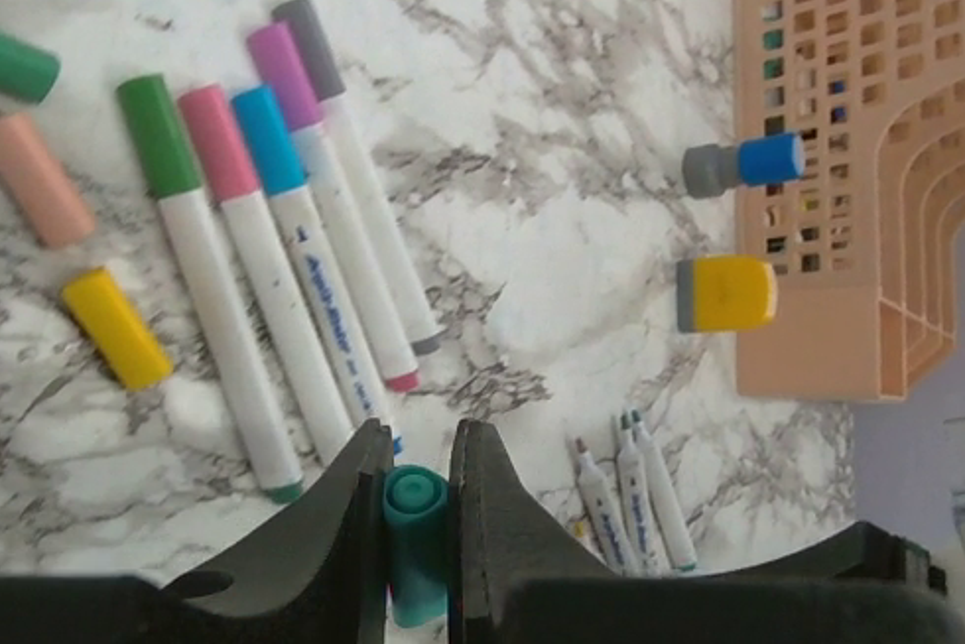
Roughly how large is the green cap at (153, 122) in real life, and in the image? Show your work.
True span ≈ 3.0 cm
Edges: (138, 78), (179, 193)
Span in pixels = √((179 - 138)² + (193 - 78)²) = 122 px
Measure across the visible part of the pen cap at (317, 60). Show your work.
True span ≈ 3.1 cm
Edges: (288, 1), (335, 96)
Span in pixels = √((335 - 288)² + (96 - 1)²) = 106 px
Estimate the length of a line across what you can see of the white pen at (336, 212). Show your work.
True span ≈ 12.1 cm
Edges: (264, 29), (406, 390)
Span in pixels = √((406 - 264)² + (390 - 29)²) = 388 px
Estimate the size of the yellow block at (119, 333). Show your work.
True span ≈ 3.1 cm
Edges: (79, 276), (154, 382)
Span in pixels = √((154 - 79)² + (382 - 276)²) = 130 px
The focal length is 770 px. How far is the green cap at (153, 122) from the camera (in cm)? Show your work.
Depth = focal length × true span / span in pixels = 770 × 3.0 / 122 = 18.9 cm
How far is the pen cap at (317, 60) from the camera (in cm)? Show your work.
Depth = focal length × true span / span in pixels = 770 × 3.1 / 106 = 22.5 cm
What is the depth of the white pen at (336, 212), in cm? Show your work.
Depth = focal length × true span / span in pixels = 770 × 12.1 / 388 = 24.0 cm
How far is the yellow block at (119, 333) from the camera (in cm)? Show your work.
Depth = focal length × true span / span in pixels = 770 × 3.1 / 130 = 18.4 cm
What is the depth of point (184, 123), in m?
0.207
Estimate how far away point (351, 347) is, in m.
0.243
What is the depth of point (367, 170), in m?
0.249
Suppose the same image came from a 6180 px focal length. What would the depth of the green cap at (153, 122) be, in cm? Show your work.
Depth = focal length × true span / span in pixels = 6180 × 3.0 / 122 = 152.0 cm
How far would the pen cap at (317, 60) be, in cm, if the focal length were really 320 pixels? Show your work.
Depth = focal length × true span / span in pixels = 320 × 3.1 / 106 = 9.4 cm
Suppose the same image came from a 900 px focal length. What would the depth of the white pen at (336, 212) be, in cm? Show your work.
Depth = focal length × true span / span in pixels = 900 × 12.1 / 388 = 28.1 cm
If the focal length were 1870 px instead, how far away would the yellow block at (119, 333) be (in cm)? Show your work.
Depth = focal length × true span / span in pixels = 1870 × 3.1 / 130 = 44.6 cm
